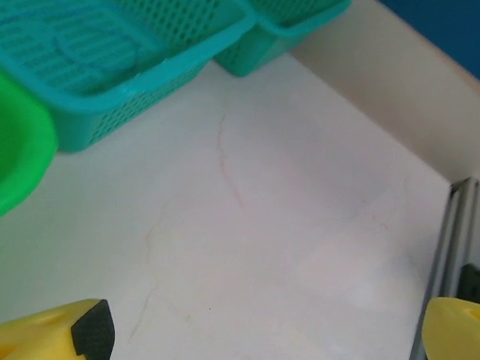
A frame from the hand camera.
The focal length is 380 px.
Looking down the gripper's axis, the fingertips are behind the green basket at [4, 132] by 15.5 cm.
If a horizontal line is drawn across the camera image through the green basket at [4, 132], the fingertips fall below it.
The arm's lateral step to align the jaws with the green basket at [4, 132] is 16.6 cm to the left.
